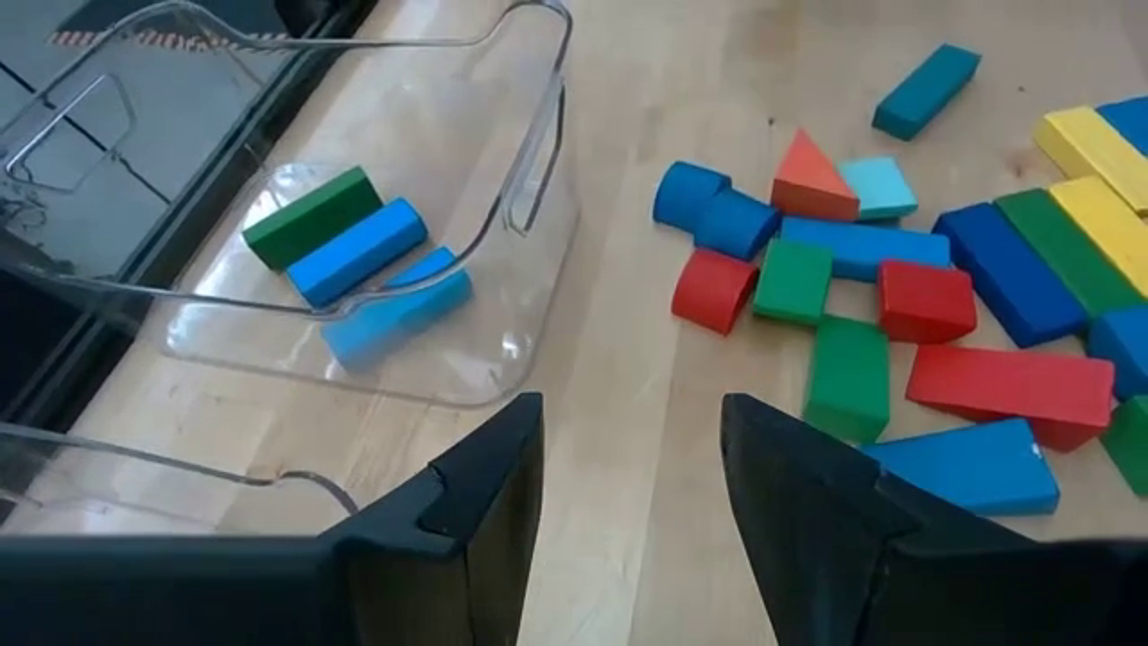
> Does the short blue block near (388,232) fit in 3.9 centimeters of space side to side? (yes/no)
Yes.
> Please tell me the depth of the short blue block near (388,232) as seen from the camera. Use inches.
Around 12.2 inches.
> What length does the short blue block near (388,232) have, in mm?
Around 72 millimeters.
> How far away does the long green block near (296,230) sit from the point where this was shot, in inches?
Around 12.6 inches.
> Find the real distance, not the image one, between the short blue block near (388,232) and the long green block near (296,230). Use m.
Around 0.055 meters.
